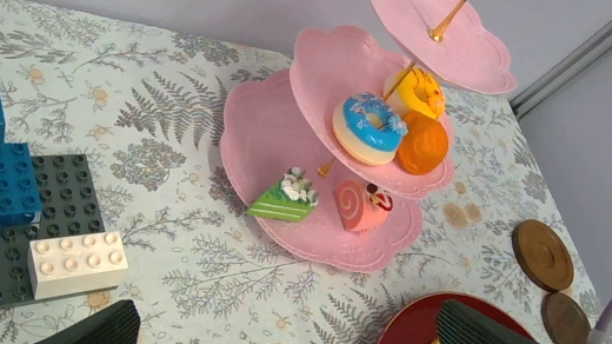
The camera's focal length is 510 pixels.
Question: Considering the gripper fingers open to 3cm, is the blue-iced donut too wide to fit between them? Format: JSON
Answer: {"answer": true}

Question: i want the green cake slice at (285,204) where the blue-iced donut at (368,137) is. how far left/right, up/down and forward/back in camera terms? (Unit: cm) Use signs: + is right and up and forward. Format: JSON
Answer: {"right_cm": 7.4, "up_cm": 5.5, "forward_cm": -5.1}

